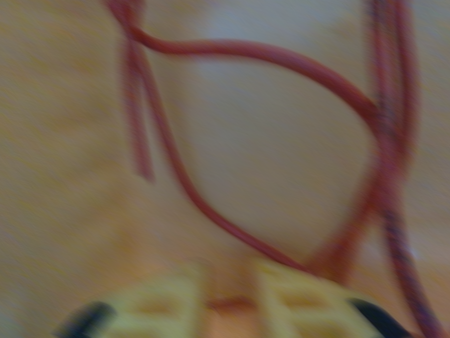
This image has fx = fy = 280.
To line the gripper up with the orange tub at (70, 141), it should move 50mm to the left and 43mm up.
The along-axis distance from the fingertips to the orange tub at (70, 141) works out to 12mm.
